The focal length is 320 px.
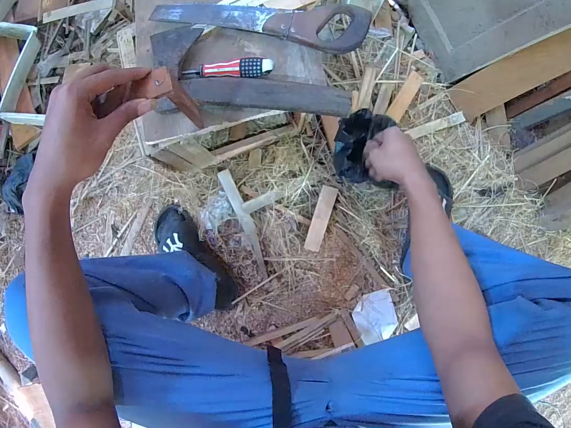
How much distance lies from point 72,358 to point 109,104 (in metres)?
0.247

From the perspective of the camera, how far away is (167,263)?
53.5 centimetres

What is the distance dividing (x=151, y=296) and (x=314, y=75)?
16.99 inches

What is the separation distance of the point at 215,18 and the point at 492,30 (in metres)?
0.596

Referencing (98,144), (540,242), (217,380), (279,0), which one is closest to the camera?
(98,144)

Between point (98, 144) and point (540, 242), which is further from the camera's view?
point (540, 242)

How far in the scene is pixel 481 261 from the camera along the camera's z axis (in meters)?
0.475

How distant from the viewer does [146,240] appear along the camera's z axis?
74.5 centimetres

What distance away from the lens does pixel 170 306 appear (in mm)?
535

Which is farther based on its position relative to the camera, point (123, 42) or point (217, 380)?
point (123, 42)

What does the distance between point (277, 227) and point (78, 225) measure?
0.554 m

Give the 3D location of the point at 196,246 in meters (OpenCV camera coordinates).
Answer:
(-0.200, 0.073, 0.697)

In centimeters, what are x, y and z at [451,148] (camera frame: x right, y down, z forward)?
(41.2, -16.7, 71.5)

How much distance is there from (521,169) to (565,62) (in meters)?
0.310

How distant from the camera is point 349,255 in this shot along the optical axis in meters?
0.737

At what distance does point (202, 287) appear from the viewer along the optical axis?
593 mm

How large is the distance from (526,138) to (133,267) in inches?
38.44

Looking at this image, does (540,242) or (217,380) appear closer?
(217,380)

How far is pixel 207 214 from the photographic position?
2.390ft

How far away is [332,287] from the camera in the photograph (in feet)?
2.452

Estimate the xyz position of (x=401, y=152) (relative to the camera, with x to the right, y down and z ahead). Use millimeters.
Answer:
(168, -90, 439)

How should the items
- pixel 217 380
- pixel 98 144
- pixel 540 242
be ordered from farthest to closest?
pixel 540 242 → pixel 217 380 → pixel 98 144

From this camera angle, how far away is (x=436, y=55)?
0.694 metres
